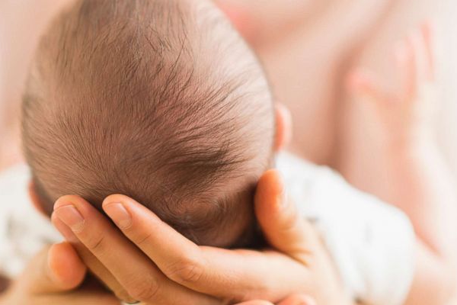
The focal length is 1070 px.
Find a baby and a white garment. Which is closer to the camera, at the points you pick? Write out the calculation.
Baby: at (181, 145), depth: about 41.2 cm
White garment: at (311, 189), depth: about 51.1 cm
Comparison: 41.2 < 51.1
Closer to the camera: baby
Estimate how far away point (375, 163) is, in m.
0.619
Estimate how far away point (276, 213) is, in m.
0.431
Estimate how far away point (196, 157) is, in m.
0.412
